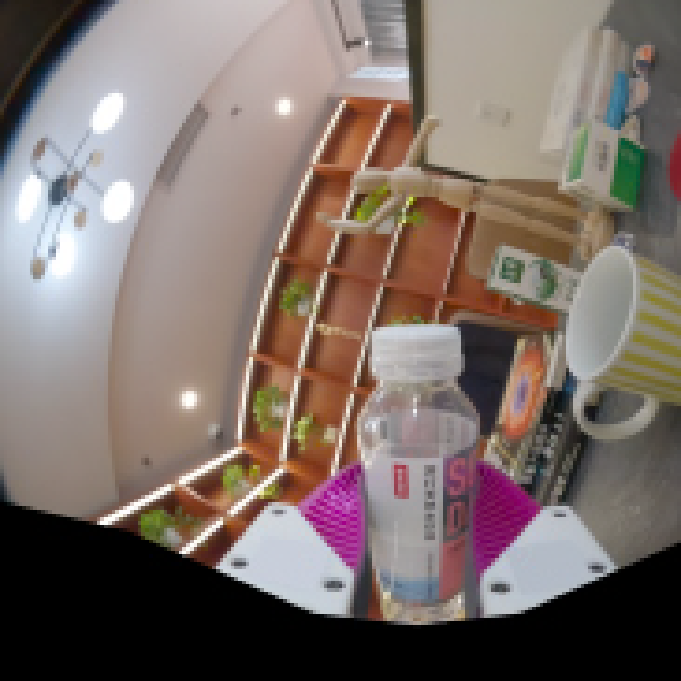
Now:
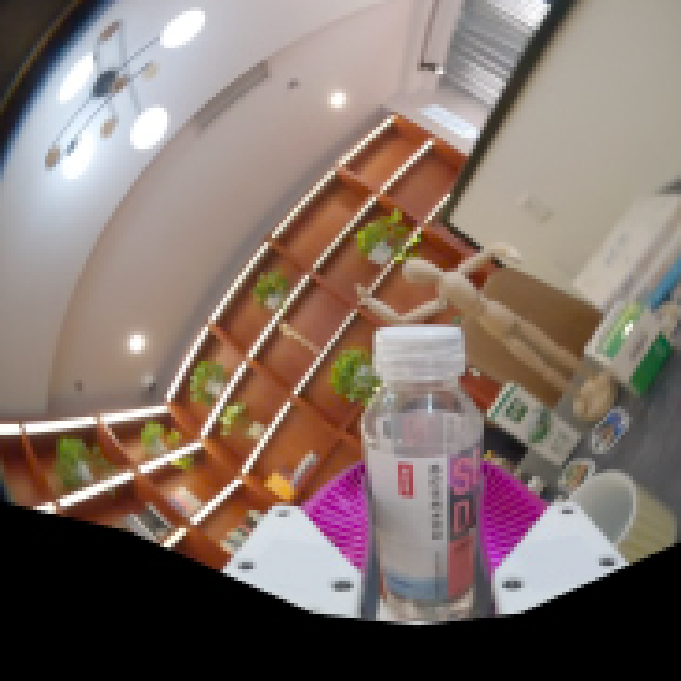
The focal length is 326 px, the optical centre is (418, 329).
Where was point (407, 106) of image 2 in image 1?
[352, 85]
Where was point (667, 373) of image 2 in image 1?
[650, 174]
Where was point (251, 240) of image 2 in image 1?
[260, 261]
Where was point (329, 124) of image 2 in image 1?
[287, 131]
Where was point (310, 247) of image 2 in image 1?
[318, 245]
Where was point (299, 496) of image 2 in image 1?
hidden
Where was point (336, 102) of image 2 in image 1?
[284, 109]
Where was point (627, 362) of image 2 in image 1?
[600, 176]
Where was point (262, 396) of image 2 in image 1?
[325, 399]
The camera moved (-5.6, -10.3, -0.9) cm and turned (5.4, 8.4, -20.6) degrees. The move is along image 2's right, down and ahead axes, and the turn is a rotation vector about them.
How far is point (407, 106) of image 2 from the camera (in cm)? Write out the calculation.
Match in image 1: (352, 85)
Lens distortion: too large to triangulate
Depth by eye ≈ 243.6 cm
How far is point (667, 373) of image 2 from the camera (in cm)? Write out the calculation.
Match in image 1: (650, 174)
Lens distortion: too large to triangulate
Depth by eye ≈ 30.2 cm
